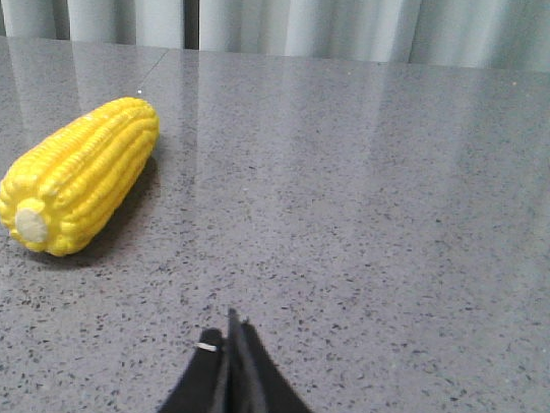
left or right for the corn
Left.
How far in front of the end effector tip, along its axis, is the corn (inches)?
4.6 inches.
